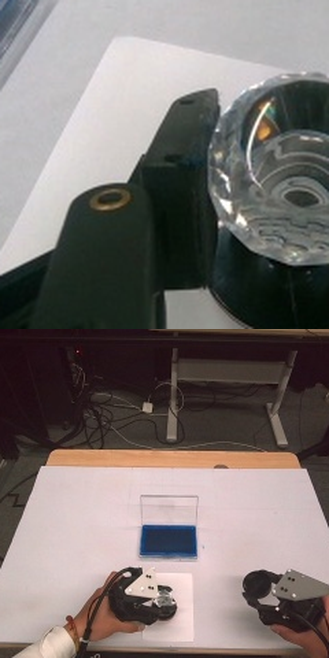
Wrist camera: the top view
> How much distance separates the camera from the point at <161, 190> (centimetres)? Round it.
about 8cm
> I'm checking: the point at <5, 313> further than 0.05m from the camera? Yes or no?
yes
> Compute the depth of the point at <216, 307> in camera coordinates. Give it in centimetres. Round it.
about 12cm
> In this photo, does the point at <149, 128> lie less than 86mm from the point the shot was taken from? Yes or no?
no
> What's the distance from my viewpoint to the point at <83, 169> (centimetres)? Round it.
about 15cm
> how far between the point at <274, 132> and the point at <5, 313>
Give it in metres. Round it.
about 0.06m
